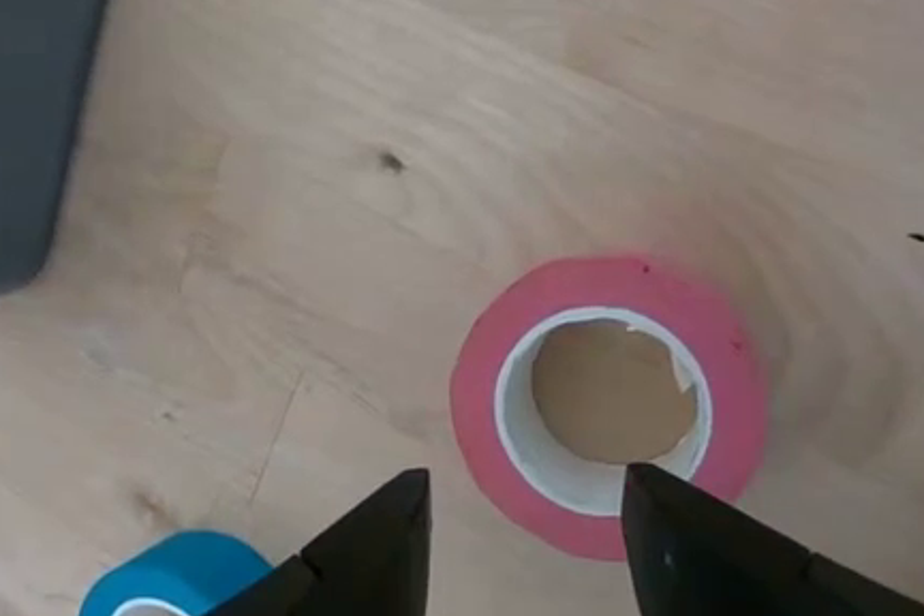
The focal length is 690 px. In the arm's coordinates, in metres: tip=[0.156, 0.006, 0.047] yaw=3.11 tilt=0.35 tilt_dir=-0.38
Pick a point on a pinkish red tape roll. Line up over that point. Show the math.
Pinkish red tape roll: at (552, 488)
Where the gripper would land: (583, 397)
Gap right in the image: about -0.003 m
Gap up in the image: about -0.014 m
Image right, in the arm's axes = (cos(yaw), sin(yaw)) = (cos(3.11), sin(3.11)) = (-1.000, 0.032)
Image up, in the arm's axes = (-sin(yaw), cos(yaw)) = (-0.032, -1.000)
Move = gap right * image right + gap up * image up = -0.003 * (-1.000, 0.032) + (-0.014) * (-0.032, -1.000) = (0.003, 0.014) m
New position = tip + move = (0.156, 0.006) + (0.003, 0.014) = (0.159, 0.020) m
Distance to move = sqrt(0.003^2 + 0.014^2) = 0.014 m
Lined up already (within 0.02 m)? 0.014 < 0.02, so yes
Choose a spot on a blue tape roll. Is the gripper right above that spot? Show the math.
Blue tape roll: at (202, 565)
Where the gripper would land: (583, 397)
Gap right in the image: about -0.102 m
Gap up in the image: about -0.055 m
Image right, in the arm's axes = (cos(yaw), sin(yaw)) = (cos(3.11), sin(3.11)) = (-1.000, 0.032)
Image up, in the arm's axes = (-sin(yaw), cos(yaw)) = (-0.032, -1.000)
Move = gap right * image right + gap up * image up = -0.102 * (-1.000, 0.032) + (-0.055) * (-0.032, -1.000) = (0.104, 0.052) m
New position = tip + move = (0.156, 0.006) + (0.104, 0.052) = (0.260, 0.058) m
Distance to move = sqrt(0.104^2 + 0.052^2) = 0.116 m
Lined up (within 0.02 m)? 0.116 >= 0.02, so no
